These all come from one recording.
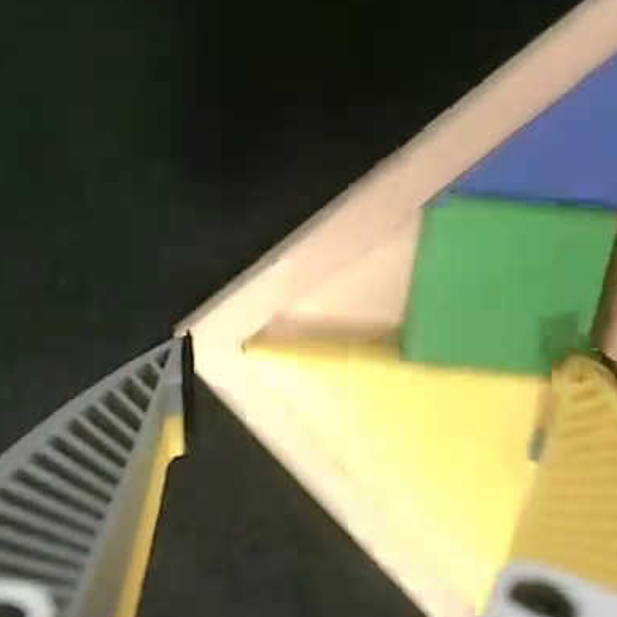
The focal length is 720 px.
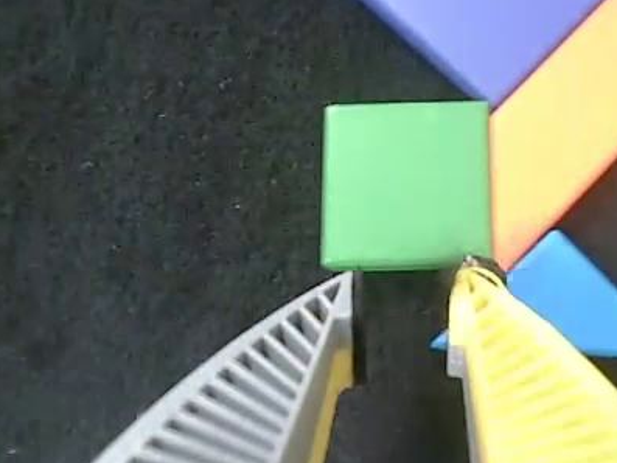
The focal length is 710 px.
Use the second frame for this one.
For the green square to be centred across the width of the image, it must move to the left.
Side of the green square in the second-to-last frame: right.
